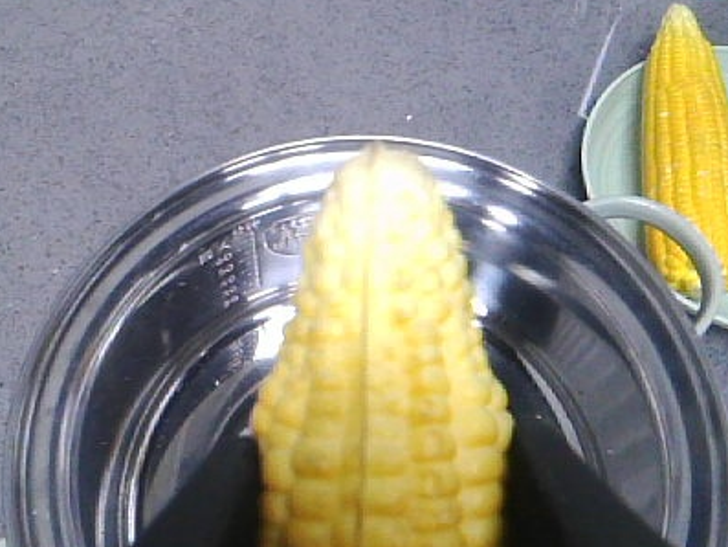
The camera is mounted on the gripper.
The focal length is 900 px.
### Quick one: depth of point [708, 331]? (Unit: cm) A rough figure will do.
47 centimetres

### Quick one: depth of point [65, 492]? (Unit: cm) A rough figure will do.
29 centimetres

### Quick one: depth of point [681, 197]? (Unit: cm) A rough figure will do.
46 centimetres

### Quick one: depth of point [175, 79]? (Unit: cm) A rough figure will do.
54 centimetres

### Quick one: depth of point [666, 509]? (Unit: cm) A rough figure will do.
31 centimetres

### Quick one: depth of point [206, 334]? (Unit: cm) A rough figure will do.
38 centimetres

